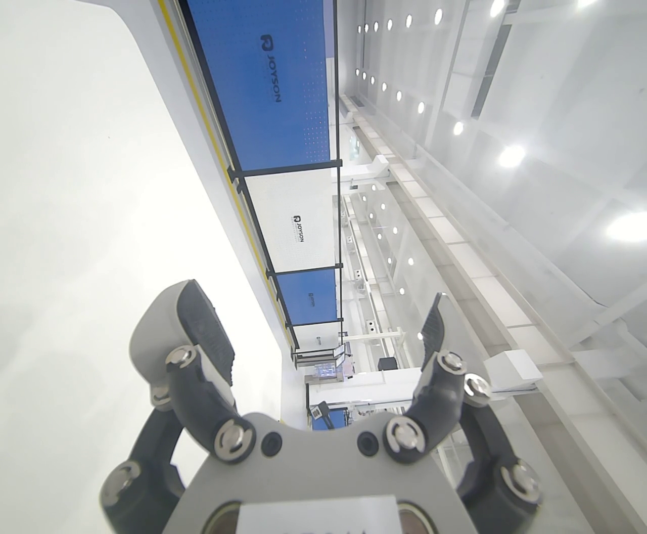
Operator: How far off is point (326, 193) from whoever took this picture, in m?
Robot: 2.291 m
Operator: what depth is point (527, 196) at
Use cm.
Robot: 344.9 cm
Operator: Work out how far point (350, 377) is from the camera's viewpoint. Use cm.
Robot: 409.1 cm
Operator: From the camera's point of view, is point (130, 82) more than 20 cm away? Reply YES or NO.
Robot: YES
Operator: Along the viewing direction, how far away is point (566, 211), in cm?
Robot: 294.2 cm
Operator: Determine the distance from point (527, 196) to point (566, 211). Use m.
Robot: 0.633 m
